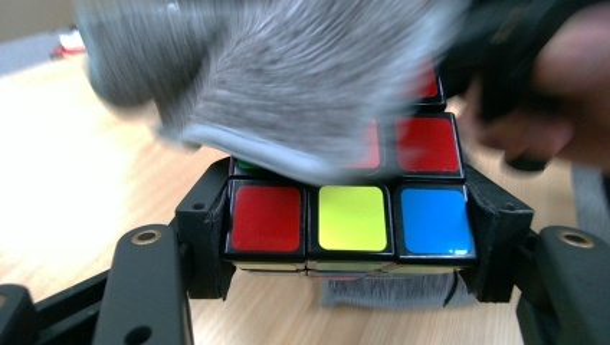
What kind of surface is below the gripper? Below the gripper is a light wood-coloured surface.
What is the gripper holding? The gripper is holding a colourful puzzle cube between its black jaws.
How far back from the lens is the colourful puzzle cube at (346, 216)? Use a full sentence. The colourful puzzle cube at (346, 216) has a depth from the camera of 8.2 cm.
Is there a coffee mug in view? No, there isn't.
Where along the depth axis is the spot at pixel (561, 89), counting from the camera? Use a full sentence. Relative to the camera, the spot at pixel (561, 89) sits at a depth of 11.5 cm.
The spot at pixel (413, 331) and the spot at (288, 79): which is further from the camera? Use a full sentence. From the camera's viewpoint, the farther of the spot at pixel (413, 331) and the spot at (288, 79) is the spot at pixel (413, 331).
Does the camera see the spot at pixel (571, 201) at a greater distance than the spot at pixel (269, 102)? Yes
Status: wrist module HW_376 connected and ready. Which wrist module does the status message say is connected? The status message says wrist module HW_376 is connected.
